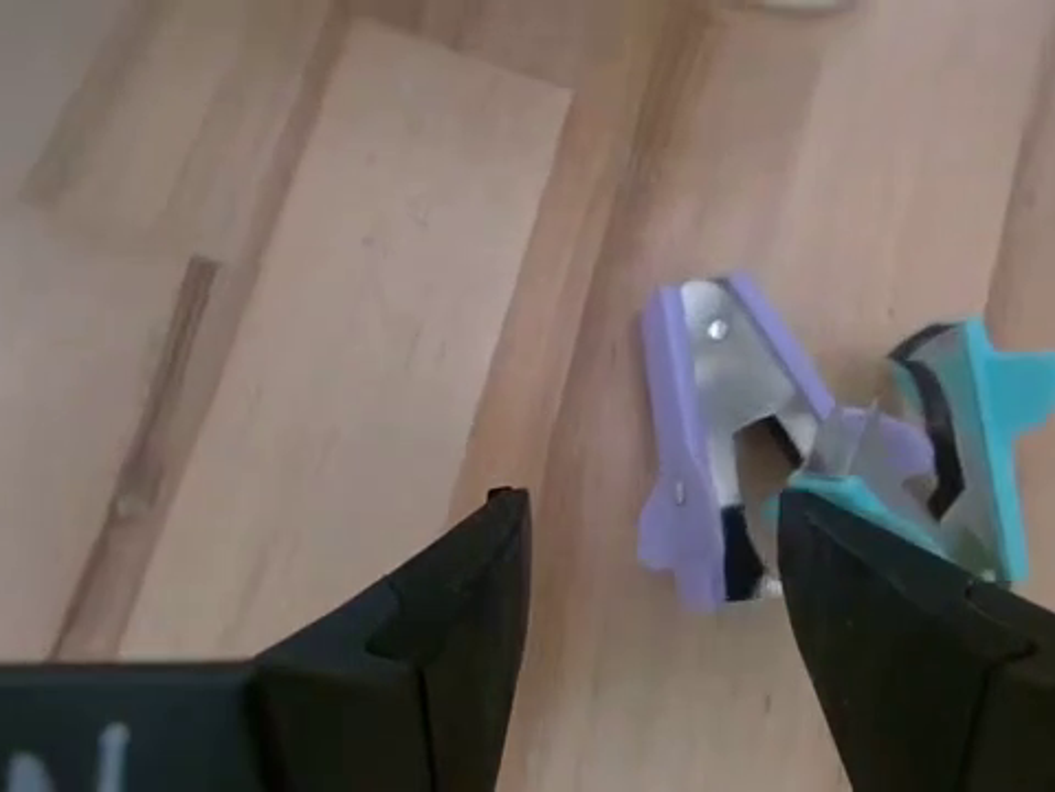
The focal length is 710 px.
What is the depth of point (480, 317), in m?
0.128
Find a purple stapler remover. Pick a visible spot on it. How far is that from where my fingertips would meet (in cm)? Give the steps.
Where the fingertips would meet: pixel (660, 527), depth ≈ 11.0 cm
Purple stapler remover: pixel (733, 377), depth ≈ 12.0 cm
Ahead = object depth − fingertip depth = 12.0 − 11.0 = 1.0 cm
Right of the fingertips ≈ 1.3 cm
Down from the fingertips ≈ -2.3 cm
Total distance = √(ahead² + right² + down²) = √(1.0² + 1.3² + (-2.3)²) = 2.8 cm
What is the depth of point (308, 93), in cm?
12.6
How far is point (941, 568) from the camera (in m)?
0.075
